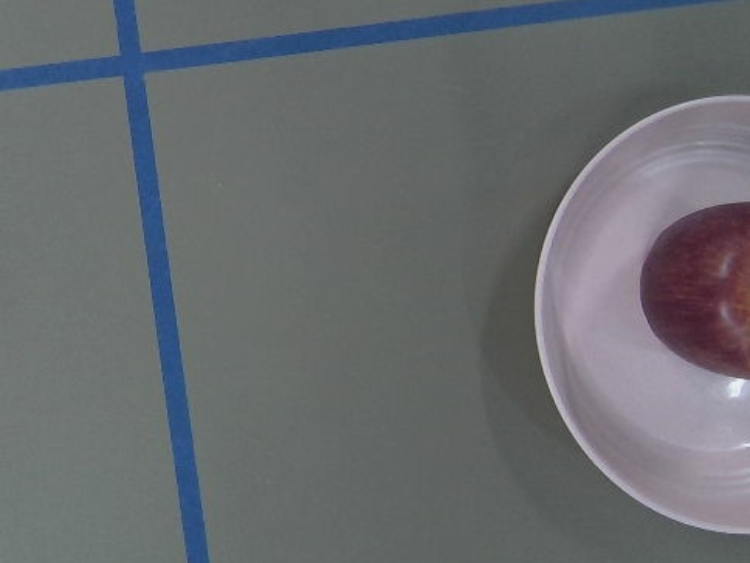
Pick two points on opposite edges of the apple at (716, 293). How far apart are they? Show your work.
Actual size ~ 7.1 cm
Edges: (716, 205), (716, 371)
Size in pixels = 371 - 205 = 166 px
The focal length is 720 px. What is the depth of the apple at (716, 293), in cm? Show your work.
Distance from the camera = focal length * actual size / size in pixels = 720 * 7.1 / 166 = 30.8 cm
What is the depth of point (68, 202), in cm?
34.4
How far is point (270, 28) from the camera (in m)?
0.352
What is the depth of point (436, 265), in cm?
35.0
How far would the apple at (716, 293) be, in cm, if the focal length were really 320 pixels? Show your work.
Distance from the camera = focal length * actual size / size in pixels = 320 * 7.1 / 166 = 13.7 cm
